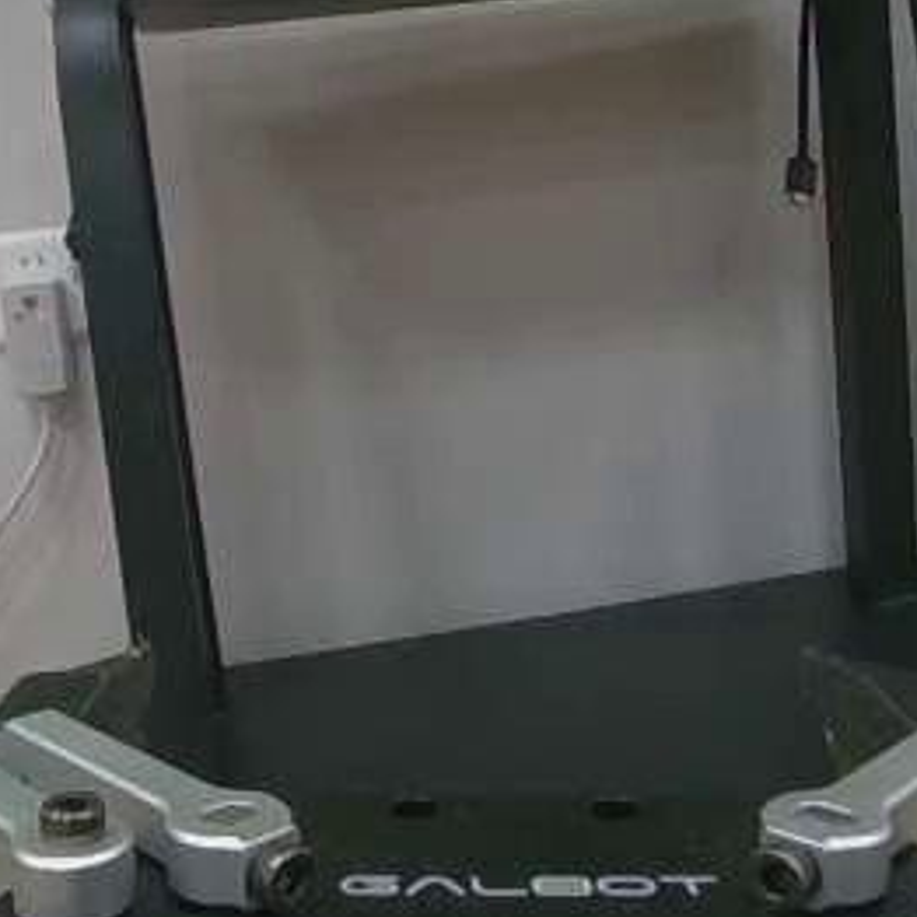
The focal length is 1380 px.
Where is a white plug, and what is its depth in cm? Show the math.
Pixel: (22, 267)
Edge pixels: (22, 232), (22, 393)
Apparent span = 393 - 232 = 161 px
Actual span: about 12.2 cm
Distance = focal length * actual span / apparent span = 1380 * 12.2 / 161 = 104.6 cm
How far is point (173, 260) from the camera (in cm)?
105.1
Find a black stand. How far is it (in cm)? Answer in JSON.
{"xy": [666, 694], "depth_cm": 93.4}
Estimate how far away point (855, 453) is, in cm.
102.7
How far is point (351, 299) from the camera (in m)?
1.074
